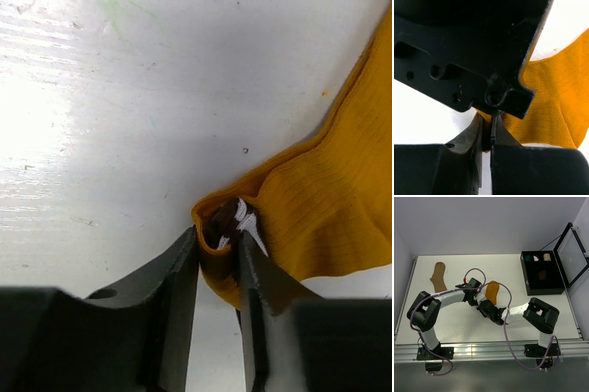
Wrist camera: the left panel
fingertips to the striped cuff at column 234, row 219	1.1cm
